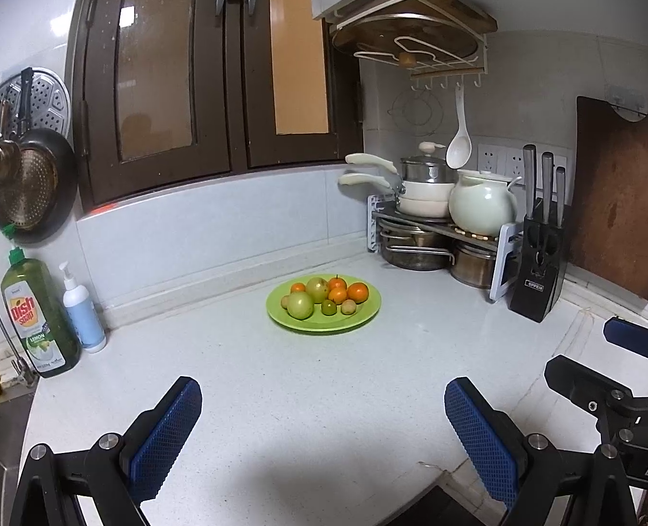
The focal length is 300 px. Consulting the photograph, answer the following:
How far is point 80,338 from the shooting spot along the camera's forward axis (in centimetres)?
41.4

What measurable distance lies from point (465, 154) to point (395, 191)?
8.21 inches

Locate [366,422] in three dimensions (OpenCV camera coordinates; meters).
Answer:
(0.051, 0.188, 0.309)

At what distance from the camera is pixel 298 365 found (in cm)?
41.3

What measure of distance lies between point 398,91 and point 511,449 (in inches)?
33.81

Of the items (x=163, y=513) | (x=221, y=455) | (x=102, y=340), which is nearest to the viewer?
(x=163, y=513)

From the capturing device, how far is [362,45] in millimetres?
521

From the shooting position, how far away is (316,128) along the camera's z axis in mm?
761

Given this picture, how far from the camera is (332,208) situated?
0.768m

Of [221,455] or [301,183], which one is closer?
[221,455]

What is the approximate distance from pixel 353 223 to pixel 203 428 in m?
0.649

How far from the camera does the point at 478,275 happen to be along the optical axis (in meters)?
0.611

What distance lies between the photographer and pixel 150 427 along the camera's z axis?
68mm

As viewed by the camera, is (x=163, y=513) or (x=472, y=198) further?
(x=472, y=198)

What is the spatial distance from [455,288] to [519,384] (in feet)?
1.017

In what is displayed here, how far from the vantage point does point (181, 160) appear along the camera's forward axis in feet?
1.924

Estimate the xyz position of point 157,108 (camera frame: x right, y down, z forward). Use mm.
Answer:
(-373, -364, 530)
